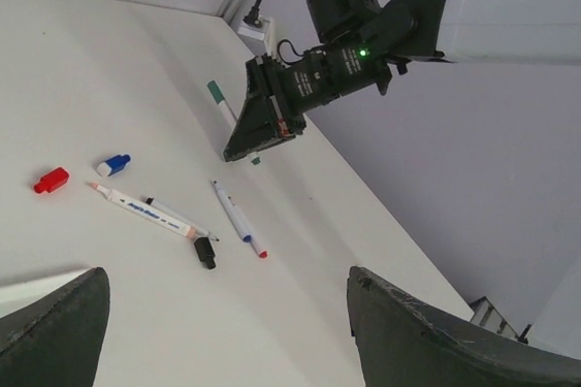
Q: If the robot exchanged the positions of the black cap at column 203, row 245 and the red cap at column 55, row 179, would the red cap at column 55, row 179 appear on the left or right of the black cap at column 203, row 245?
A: Right.
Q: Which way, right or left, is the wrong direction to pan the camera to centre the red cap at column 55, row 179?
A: Right.
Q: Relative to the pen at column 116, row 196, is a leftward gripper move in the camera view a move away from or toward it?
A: Toward.
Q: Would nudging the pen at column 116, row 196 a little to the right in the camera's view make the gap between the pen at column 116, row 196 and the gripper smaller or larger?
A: Smaller.
